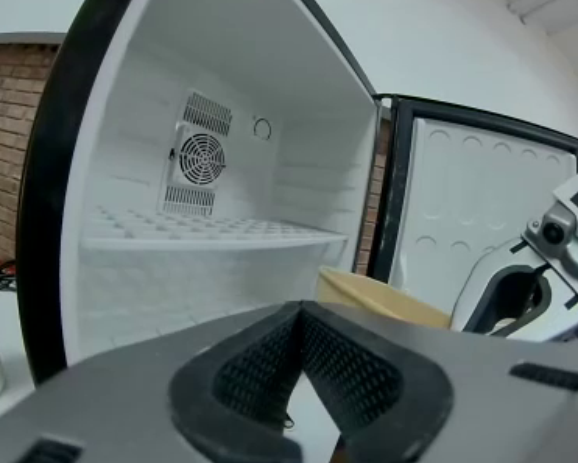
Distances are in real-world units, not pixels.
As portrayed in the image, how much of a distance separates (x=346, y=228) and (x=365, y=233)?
0.034 m

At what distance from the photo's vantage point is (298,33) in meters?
0.195

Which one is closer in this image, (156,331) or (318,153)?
(156,331)

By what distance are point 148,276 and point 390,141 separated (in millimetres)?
434

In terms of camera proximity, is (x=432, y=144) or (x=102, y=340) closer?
(x=102, y=340)

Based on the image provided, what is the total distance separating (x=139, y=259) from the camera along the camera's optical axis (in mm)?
315

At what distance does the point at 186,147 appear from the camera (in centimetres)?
31.6

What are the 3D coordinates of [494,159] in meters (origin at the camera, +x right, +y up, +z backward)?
(0.351, 0.104, -0.308)

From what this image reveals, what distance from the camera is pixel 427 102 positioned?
12.52 inches

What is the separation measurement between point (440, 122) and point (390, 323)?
0.384 m

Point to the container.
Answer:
(379, 298)

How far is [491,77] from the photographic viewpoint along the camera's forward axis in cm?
68.9

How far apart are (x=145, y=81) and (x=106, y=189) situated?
0.500ft

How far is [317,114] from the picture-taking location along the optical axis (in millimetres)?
410

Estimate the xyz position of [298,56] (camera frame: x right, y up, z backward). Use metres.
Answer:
(0.011, 0.216, -0.241)

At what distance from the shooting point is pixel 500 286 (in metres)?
0.154

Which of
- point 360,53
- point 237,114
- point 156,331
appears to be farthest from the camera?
point 360,53

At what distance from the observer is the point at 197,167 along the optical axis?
33.8 cm
